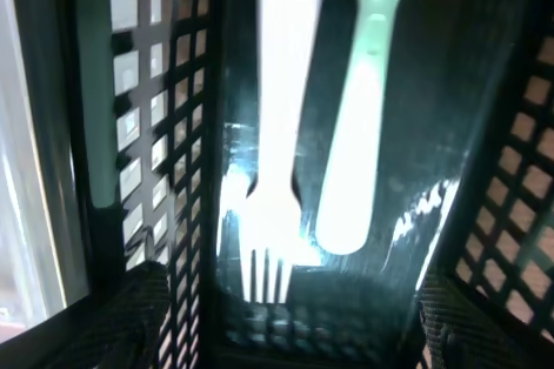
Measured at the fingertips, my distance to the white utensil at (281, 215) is 3 in.
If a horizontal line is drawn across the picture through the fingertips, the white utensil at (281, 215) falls above it.
